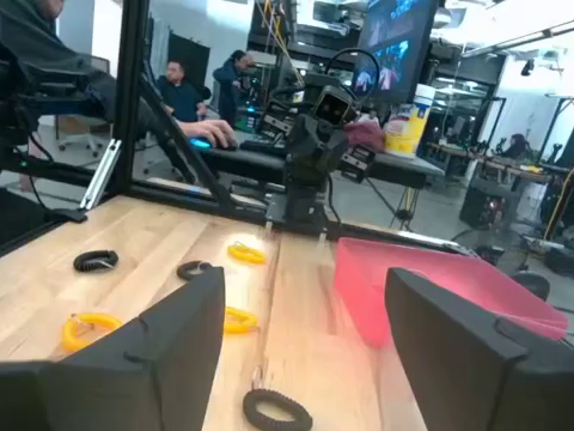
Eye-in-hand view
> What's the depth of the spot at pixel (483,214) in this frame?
424.8 centimetres.
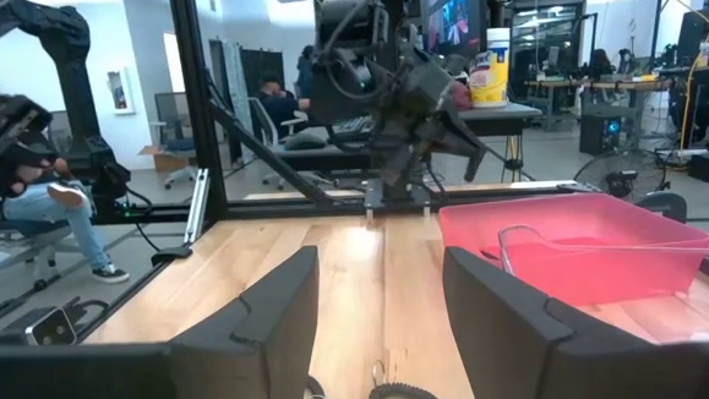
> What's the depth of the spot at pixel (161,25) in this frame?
477.6 centimetres.
